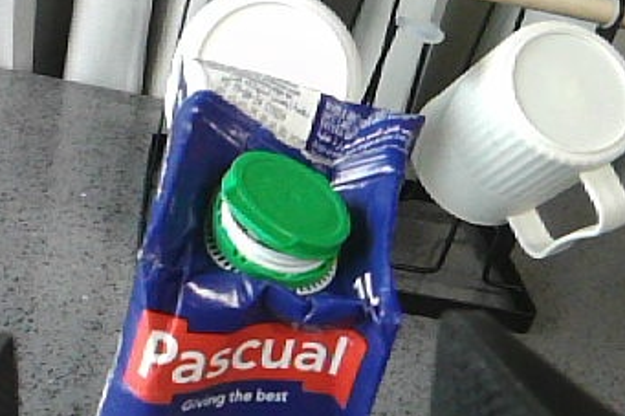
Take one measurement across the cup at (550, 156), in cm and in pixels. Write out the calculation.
Physical size ≈ 10.0 cm
Opposite edges: (476, 65), (611, 230)
Size in the image = √((611 − 476)² + (230 − 65)²) = 213 px
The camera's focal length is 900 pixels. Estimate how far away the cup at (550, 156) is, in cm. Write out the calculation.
Distance = focal length × physical size ÷ size in the image = 900 × 10.0 ÷ 213 = 42.3 cm
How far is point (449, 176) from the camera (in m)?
0.47
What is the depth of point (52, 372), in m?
0.40
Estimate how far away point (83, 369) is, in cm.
40.8
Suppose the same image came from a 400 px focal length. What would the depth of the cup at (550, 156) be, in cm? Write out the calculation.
Distance = focal length × physical size ÷ size in the image = 400 × 10.0 ÷ 213 = 18.8 cm
